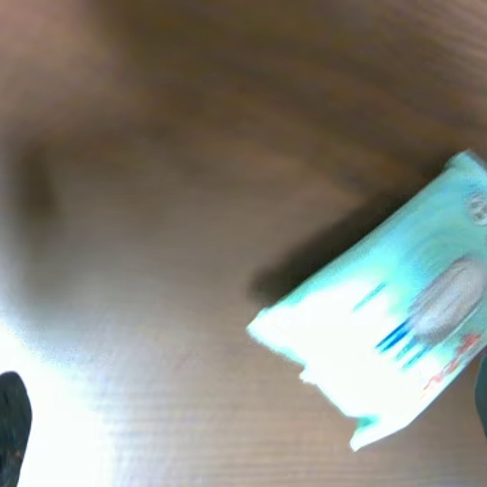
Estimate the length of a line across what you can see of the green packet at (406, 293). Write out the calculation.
Actual span ≈ 6.8 cm
Endpoints: (363, 240), (464, 365)
Span in pixels = √((464 - 363)² + (365 - 240)²) = 161 px
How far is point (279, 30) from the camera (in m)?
0.166
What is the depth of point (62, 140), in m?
0.144
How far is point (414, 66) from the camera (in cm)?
19.0
